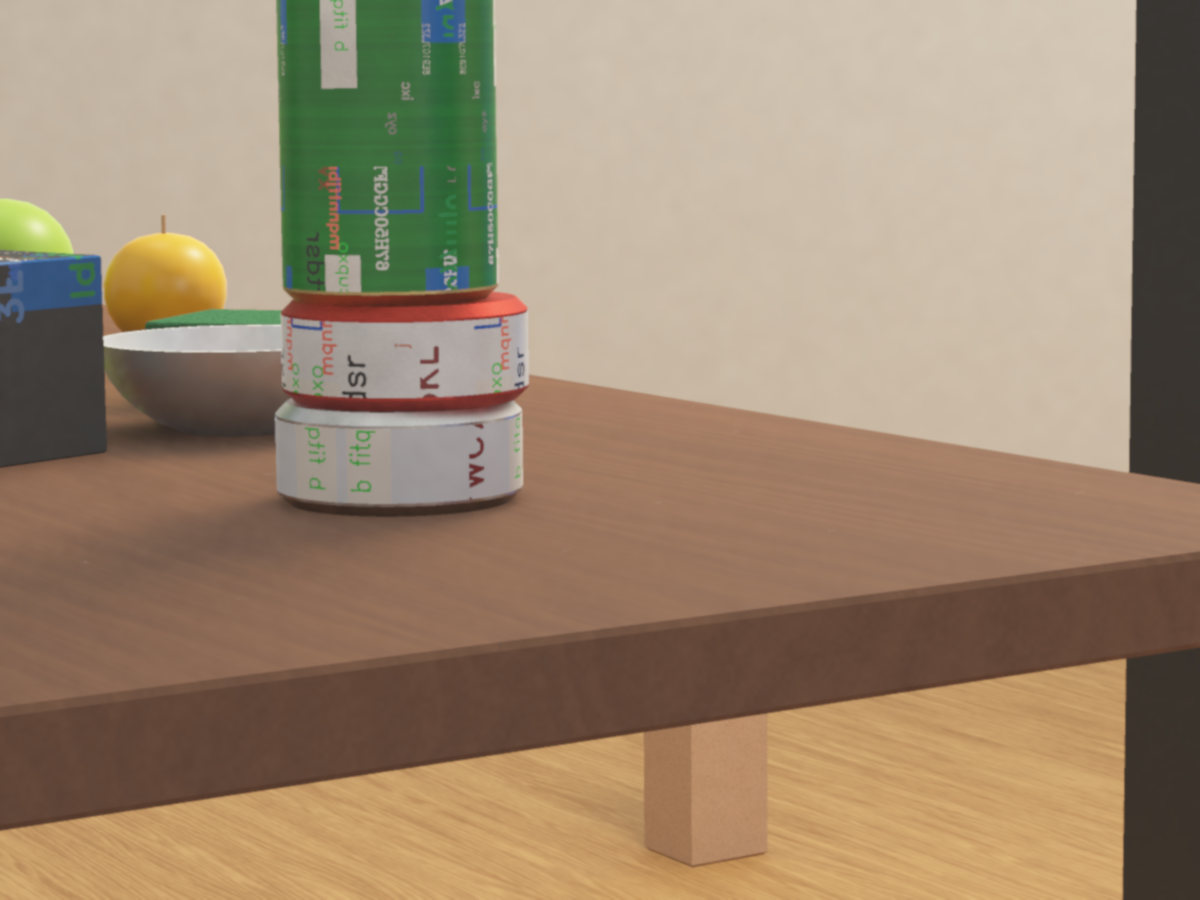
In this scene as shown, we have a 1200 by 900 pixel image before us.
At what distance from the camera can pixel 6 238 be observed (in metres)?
1.601

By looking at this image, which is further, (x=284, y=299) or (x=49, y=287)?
(x=284, y=299)

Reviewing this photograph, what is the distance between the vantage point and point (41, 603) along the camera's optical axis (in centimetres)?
83.2

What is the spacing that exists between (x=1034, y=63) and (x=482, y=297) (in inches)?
143.98

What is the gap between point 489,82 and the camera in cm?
99.2

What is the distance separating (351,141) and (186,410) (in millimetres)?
243

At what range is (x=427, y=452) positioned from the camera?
0.979 metres

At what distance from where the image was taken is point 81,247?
5.100m

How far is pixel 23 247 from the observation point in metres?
1.604

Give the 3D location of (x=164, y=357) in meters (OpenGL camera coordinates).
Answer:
(-0.173, 0.037, -1.168)

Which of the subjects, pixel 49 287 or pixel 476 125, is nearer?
pixel 476 125

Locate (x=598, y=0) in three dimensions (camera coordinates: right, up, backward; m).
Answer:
(-0.002, 0.725, -4.753)

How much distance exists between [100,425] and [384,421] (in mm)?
211

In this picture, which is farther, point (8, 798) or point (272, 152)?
point (272, 152)

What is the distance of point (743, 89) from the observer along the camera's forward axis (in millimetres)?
4697

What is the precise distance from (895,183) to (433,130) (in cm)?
371.6

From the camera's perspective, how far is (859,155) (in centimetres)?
465.2
